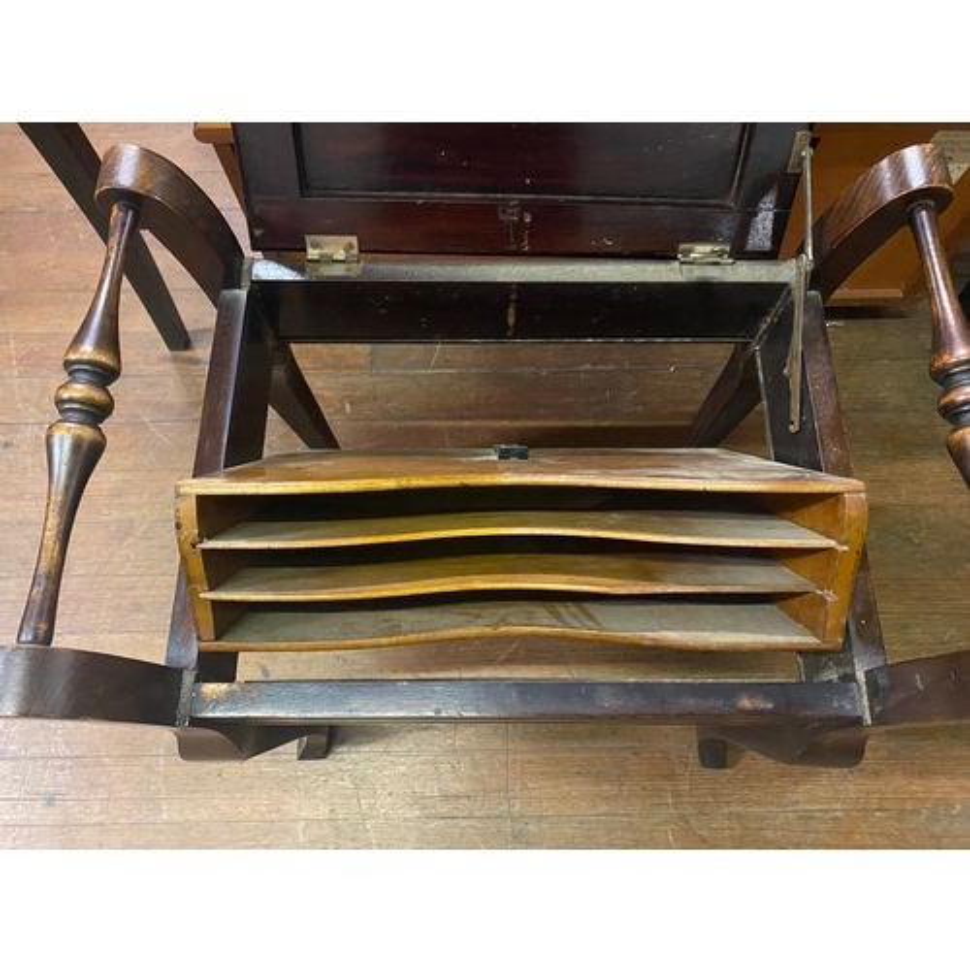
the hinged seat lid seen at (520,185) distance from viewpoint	1.07 m
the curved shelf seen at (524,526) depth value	0.86 m
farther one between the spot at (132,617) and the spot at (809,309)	the spot at (132,617)
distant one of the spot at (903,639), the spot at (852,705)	the spot at (903,639)
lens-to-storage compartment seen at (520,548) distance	0.95 m
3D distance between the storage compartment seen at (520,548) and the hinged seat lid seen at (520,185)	0.31 m
